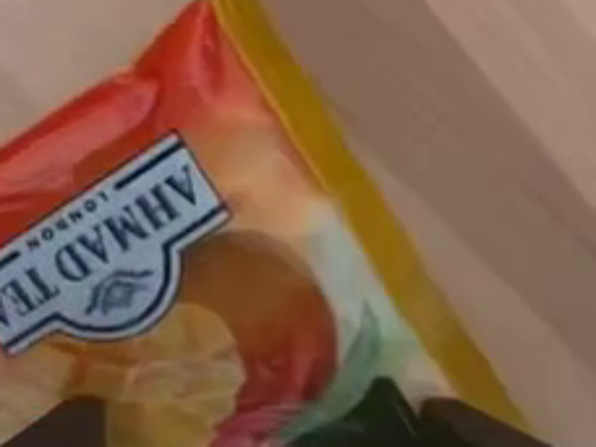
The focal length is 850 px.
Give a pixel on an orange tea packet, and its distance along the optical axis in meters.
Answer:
(147, 312), 0.103 meters

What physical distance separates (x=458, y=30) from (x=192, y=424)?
0.195ft

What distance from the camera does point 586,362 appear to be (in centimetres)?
11.4

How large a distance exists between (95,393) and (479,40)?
6.5cm

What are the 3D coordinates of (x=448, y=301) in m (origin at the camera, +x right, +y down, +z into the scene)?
(0.019, 0.010, 0.111)

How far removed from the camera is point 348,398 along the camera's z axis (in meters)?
0.11

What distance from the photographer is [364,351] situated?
4.27 inches

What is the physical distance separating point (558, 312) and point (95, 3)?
7.0 centimetres

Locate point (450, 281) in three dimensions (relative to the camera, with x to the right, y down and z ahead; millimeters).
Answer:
(19, 8, 111)

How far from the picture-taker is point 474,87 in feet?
0.36

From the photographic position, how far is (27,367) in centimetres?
10.1

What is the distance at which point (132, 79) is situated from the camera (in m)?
0.10

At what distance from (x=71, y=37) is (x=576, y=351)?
7.5cm

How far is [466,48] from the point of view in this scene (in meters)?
0.11

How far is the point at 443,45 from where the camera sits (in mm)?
111
